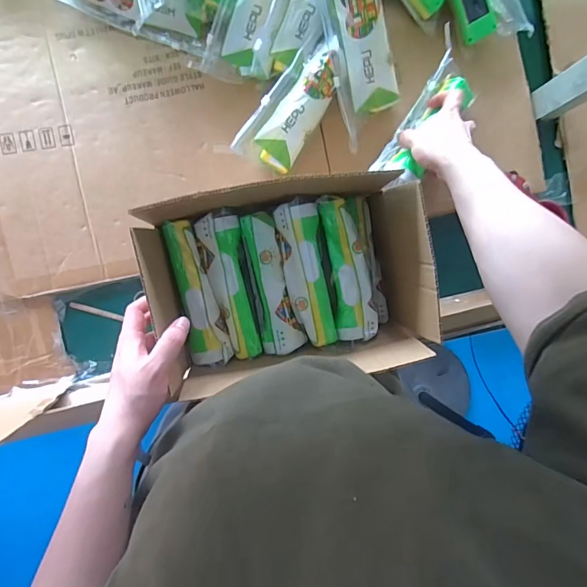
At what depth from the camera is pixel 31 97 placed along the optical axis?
532 millimetres

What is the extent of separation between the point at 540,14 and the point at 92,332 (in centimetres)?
79.8

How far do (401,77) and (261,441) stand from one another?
0.53 m

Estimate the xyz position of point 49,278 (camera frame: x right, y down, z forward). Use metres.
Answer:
(-0.331, -0.020, 0.541)

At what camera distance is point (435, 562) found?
0.528 feet

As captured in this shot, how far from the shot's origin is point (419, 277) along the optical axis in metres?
0.42

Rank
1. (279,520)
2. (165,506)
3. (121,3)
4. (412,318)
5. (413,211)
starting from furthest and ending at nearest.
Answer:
(121,3) > (412,318) > (413,211) > (165,506) > (279,520)

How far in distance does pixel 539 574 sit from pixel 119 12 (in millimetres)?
678

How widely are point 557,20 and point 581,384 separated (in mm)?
619

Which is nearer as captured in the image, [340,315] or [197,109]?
[340,315]

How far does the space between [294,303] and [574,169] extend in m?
0.47

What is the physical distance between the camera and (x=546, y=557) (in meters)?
0.16

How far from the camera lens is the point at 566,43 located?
0.58 m

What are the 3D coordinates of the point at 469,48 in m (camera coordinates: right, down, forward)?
(0.246, -0.342, 0.556)

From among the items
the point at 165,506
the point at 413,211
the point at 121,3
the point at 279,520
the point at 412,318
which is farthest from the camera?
the point at 121,3

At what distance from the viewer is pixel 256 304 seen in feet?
1.55

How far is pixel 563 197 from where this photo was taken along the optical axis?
60.1 centimetres

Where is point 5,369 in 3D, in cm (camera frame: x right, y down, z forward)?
(-39.3, 10.3, 54.4)

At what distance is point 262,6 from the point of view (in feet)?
1.60

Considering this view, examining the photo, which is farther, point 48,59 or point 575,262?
point 48,59

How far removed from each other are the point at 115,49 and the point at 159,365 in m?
0.45

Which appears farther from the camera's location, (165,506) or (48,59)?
(48,59)

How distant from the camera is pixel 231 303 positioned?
0.46 metres
